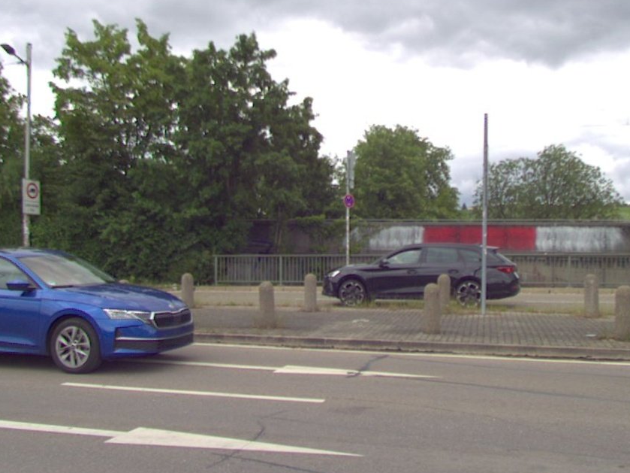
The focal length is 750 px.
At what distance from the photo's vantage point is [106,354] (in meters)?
8.69

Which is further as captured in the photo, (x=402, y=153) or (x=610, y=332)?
(x=402, y=153)

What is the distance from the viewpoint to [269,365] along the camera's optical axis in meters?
9.29

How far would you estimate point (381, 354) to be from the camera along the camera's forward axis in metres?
10.2

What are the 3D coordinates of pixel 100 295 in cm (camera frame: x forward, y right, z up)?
(906, -259, -69)

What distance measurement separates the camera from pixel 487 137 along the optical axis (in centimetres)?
1414

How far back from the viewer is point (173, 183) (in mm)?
26640

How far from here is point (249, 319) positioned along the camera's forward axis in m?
13.8

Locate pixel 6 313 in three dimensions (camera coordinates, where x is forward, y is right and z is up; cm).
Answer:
(893, -367, -90)

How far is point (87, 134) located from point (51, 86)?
2.06 metres

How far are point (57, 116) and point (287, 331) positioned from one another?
1869 cm

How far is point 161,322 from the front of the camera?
367 inches

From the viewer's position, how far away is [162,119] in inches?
1032

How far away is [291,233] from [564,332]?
22.2 metres

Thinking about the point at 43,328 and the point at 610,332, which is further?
the point at 610,332

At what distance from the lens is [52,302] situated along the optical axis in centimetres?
880

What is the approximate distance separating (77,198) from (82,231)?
3.84 feet

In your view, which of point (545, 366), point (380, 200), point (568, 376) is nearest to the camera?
point (568, 376)

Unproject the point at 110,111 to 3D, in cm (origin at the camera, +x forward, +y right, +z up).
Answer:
(2688, -727, 433)

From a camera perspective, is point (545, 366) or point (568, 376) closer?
point (568, 376)

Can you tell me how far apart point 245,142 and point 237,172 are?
1.51 metres

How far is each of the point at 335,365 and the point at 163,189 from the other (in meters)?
17.8

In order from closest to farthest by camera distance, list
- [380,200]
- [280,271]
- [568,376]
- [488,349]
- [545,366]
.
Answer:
1. [568,376]
2. [545,366]
3. [488,349]
4. [280,271]
5. [380,200]
